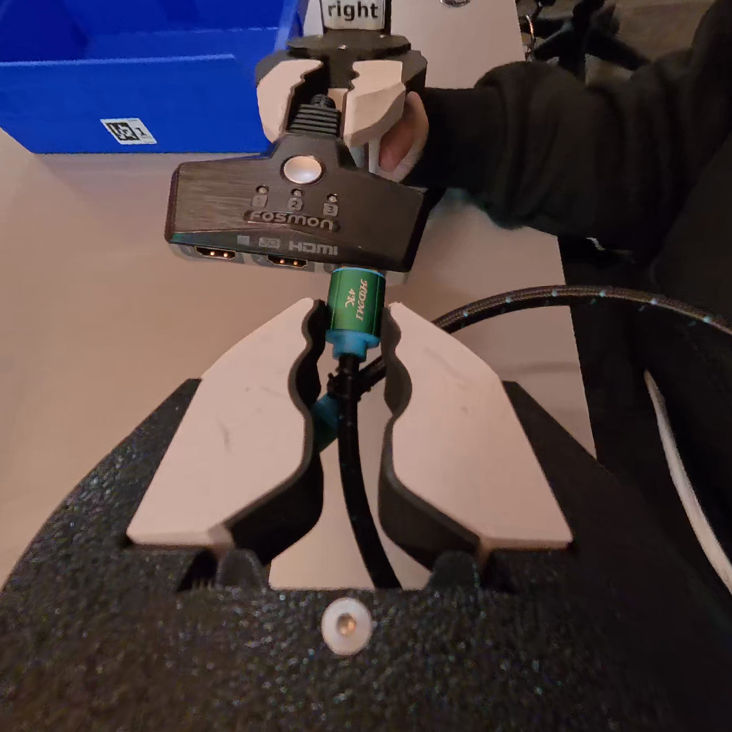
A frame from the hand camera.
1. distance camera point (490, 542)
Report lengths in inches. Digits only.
2.5
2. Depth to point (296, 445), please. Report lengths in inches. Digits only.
3.1
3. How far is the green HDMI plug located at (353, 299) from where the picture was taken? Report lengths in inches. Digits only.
5.5
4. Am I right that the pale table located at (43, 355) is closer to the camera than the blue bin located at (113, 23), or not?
yes
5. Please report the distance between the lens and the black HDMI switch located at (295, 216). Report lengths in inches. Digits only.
5.9
